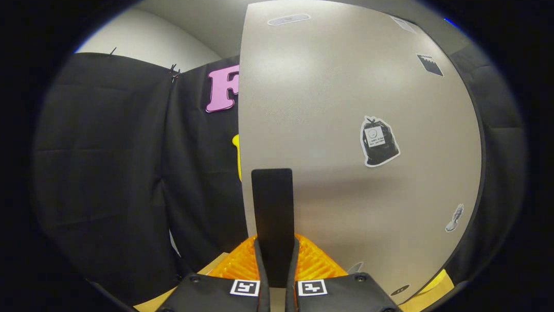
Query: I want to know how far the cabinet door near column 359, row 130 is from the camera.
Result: 14.4 centimeters
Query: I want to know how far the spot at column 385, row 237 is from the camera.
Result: 13.6 centimeters
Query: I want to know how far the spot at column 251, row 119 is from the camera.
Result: 16.4 centimeters
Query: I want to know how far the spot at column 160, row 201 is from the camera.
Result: 86.3 centimeters
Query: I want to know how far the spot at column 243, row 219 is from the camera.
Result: 82.1 centimeters
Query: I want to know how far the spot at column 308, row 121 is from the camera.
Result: 15.3 centimeters
